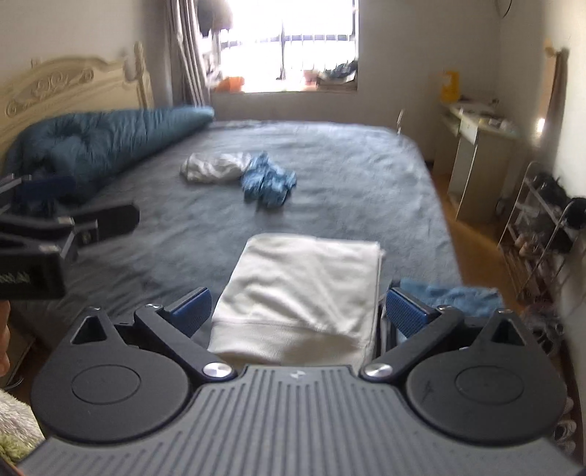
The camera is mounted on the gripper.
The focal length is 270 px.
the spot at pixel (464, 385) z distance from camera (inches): 1.9
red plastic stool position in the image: not in view
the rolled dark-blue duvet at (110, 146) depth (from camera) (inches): 45.1
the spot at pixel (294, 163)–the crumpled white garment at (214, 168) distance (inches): 13.9
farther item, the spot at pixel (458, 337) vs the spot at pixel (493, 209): spot at pixel (493, 209)
